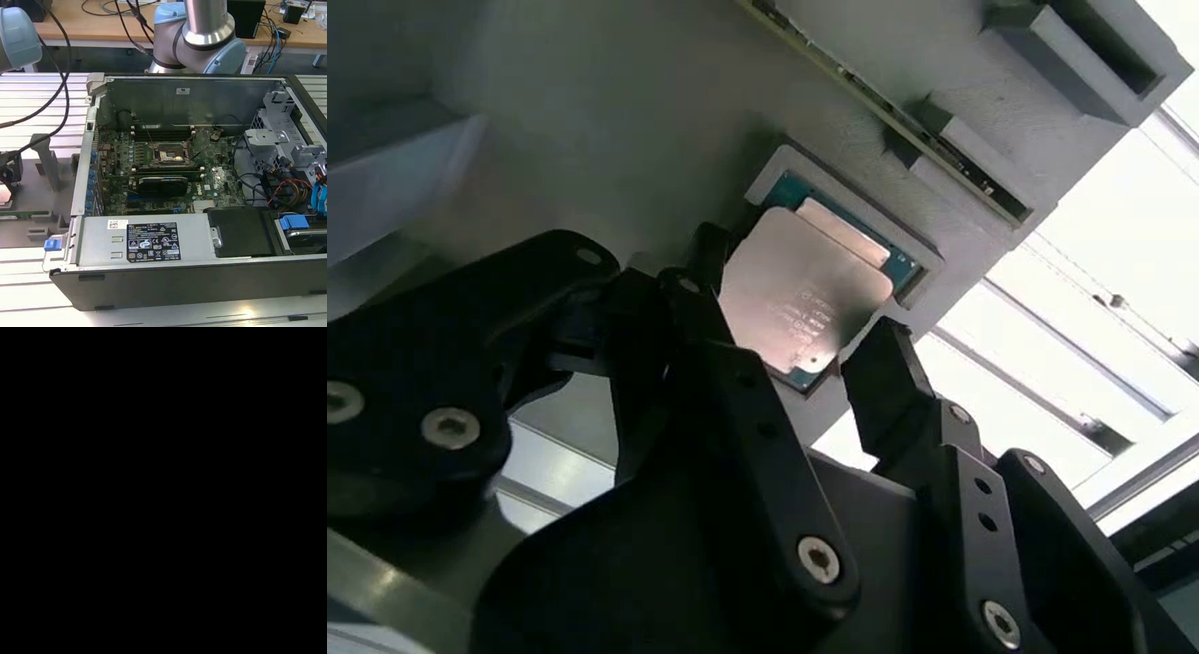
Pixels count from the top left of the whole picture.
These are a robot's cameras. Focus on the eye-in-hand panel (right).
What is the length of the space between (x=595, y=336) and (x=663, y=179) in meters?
0.063

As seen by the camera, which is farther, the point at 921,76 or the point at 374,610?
the point at 921,76

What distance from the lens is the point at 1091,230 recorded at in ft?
0.536

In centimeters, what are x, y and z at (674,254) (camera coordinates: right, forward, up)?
(-2.6, 16.1, 2.1)

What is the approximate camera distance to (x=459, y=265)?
164 millimetres

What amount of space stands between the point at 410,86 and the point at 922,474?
15.5cm

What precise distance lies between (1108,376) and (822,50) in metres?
0.151

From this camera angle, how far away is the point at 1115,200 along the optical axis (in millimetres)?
159

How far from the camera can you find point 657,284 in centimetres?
11.6

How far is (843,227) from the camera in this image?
143 millimetres

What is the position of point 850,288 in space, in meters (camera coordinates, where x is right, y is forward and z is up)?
(0.025, 0.150, 0.010)

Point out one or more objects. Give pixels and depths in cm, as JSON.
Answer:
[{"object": "cpu", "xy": [814, 288], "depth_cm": 15.0}]

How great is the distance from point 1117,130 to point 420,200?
0.184m

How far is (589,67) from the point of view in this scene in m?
0.136

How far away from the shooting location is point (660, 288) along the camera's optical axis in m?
0.113

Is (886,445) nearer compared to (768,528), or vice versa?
(768,528)

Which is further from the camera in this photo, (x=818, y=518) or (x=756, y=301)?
(x=756, y=301)

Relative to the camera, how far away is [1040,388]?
7.63 inches
